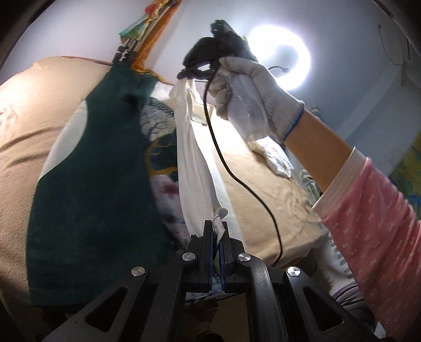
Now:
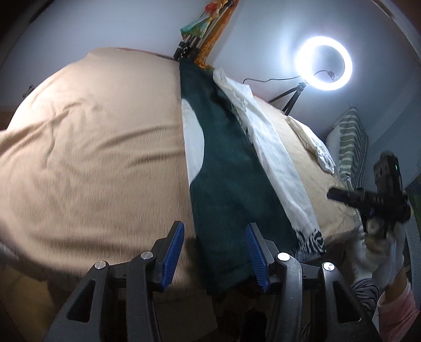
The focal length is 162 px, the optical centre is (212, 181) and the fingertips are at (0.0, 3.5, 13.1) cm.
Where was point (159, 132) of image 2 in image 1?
[46, 133]
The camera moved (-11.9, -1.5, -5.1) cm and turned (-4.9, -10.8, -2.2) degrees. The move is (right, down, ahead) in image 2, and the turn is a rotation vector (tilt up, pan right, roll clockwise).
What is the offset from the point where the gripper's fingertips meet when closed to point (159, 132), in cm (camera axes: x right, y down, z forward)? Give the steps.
Match in image 1: (46, 133)
Lens distortion: too large to triangulate
Estimated depth ≈ 19.2 cm
Right of the camera ≈ -6.7 cm
Down from the camera ≈ -6.3 cm
Offset = (right, down, depth) - fingertips = (-6.7, -6.3, 19.2) - (0.0, 3.5, 13.1) = (-6.7, -9.8, 6.1) cm
Between the fingers? no
